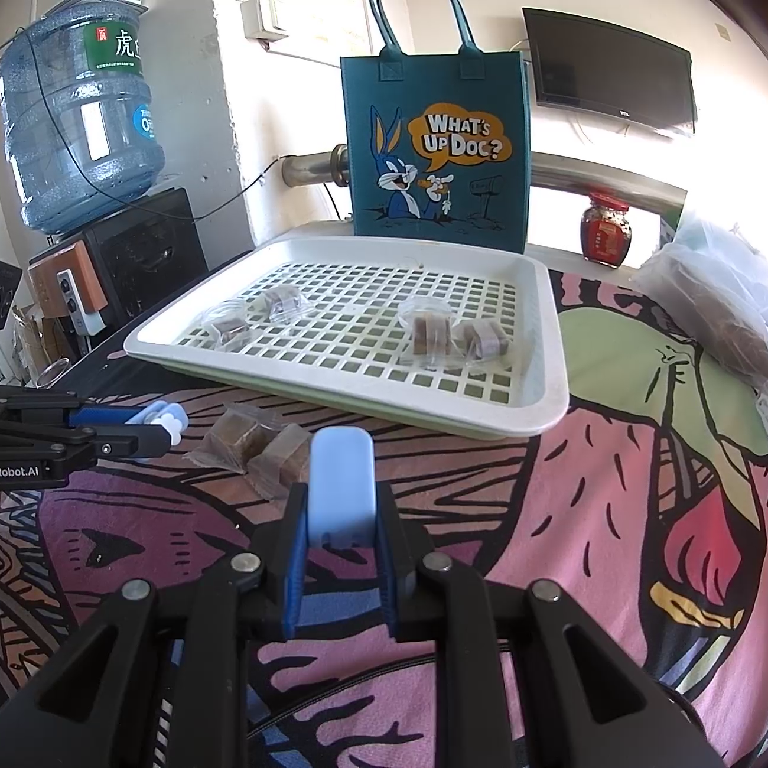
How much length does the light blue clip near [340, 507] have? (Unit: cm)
3.9 cm
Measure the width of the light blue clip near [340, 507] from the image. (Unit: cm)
2.0 cm
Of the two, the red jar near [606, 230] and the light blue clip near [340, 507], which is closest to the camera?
the light blue clip
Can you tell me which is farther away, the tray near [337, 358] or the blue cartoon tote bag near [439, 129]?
the blue cartoon tote bag
